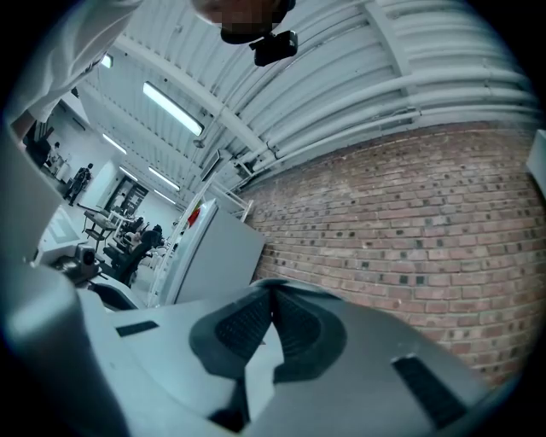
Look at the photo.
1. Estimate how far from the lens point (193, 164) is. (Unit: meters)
About 2.475 meters
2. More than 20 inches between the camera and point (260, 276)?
Yep
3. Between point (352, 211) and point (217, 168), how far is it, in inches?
About 88.8 inches
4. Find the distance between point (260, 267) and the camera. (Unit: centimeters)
About 102.9 centimeters
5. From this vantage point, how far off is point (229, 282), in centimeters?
About 83.2 centimeters
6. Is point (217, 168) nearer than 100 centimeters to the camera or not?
Nope
